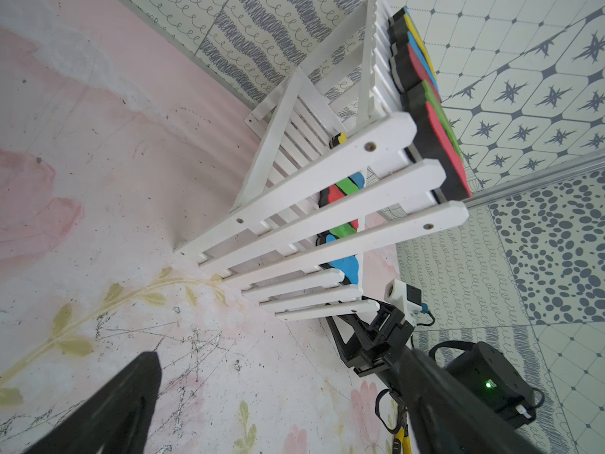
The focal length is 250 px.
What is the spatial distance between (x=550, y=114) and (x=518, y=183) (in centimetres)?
22.5

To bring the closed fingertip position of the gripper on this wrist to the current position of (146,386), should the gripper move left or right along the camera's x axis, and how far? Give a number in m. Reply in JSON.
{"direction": "left", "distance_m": 0.045}

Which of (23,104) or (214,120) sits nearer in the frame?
(23,104)

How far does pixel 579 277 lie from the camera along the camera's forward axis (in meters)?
0.64

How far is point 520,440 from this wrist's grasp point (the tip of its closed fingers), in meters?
0.07

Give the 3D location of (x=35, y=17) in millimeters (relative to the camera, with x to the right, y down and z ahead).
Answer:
(-312, -230, 264)

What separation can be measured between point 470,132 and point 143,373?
0.74 metres

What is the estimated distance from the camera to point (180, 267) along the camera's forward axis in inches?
12.51

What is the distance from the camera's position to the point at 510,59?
0.48 meters

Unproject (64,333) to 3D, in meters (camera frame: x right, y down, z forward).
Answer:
(-0.222, 0.093, 0.220)

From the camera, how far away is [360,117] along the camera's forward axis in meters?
0.17

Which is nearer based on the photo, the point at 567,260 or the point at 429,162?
the point at 429,162

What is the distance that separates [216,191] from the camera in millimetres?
392

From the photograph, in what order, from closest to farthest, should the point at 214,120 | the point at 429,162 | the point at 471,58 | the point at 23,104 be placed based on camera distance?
the point at 429,162, the point at 23,104, the point at 214,120, the point at 471,58

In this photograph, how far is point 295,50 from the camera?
0.46 meters

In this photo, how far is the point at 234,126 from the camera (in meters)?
0.46

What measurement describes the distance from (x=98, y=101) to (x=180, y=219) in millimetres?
168

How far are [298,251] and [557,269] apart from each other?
0.73 m

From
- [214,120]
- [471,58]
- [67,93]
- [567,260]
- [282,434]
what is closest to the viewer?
[67,93]

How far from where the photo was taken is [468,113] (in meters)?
0.58

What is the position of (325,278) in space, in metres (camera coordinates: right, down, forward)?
(0.026, 0.057, 0.309)

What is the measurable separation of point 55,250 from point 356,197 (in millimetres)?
287

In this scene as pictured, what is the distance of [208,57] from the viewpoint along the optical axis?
0.46 meters

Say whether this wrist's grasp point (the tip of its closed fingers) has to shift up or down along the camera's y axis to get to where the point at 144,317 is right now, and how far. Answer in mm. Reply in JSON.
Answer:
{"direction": "down", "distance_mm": 47}

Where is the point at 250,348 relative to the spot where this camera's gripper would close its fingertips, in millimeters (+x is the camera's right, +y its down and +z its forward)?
(-67, 114, 268)

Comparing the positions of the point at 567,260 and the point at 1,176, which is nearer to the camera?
the point at 1,176

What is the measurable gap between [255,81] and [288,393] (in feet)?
1.74
